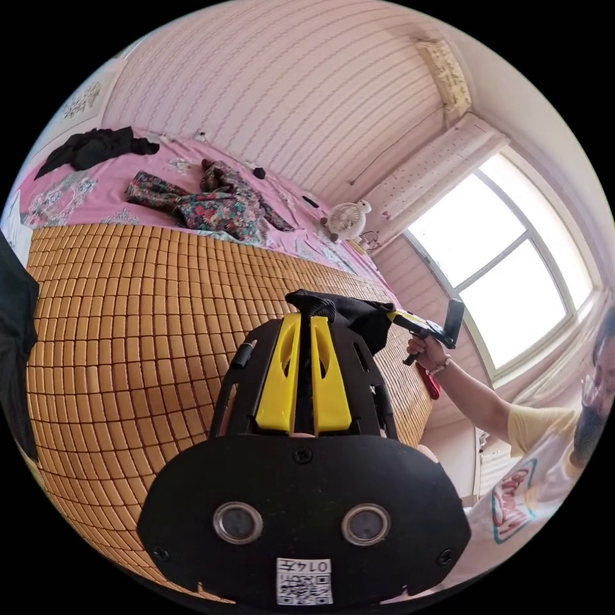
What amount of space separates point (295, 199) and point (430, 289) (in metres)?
1.487

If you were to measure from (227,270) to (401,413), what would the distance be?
2.351ft

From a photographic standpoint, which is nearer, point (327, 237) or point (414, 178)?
point (327, 237)

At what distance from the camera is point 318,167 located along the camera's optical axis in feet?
4.440

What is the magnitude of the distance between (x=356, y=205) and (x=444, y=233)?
1318 mm

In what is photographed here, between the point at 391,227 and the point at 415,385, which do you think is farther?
the point at 391,227

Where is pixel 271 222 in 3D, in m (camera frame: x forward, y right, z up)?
(0.652, -0.149, 0.360)

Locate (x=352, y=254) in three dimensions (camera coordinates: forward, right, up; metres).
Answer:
(1.148, 0.284, 0.398)

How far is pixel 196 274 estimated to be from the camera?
1.083 feet

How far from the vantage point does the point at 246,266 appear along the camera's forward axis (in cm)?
44.5

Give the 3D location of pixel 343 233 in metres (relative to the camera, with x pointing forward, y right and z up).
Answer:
(1.019, 0.203, 0.485)

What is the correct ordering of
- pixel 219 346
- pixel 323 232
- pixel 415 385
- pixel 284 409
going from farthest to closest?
1. pixel 323 232
2. pixel 415 385
3. pixel 219 346
4. pixel 284 409

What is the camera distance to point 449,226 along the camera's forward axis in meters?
1.464

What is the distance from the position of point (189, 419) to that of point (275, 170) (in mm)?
1740

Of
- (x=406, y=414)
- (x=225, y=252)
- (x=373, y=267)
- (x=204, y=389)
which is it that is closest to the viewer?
(x=204, y=389)

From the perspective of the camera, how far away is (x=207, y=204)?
1.218ft

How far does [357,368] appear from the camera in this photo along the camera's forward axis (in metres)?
0.083

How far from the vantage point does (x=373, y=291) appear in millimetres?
1005

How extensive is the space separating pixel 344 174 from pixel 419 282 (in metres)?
1.343

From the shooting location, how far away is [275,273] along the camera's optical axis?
503 mm

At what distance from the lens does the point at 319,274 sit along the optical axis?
2.211 feet

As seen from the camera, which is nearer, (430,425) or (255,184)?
(255,184)

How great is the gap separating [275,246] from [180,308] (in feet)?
1.310
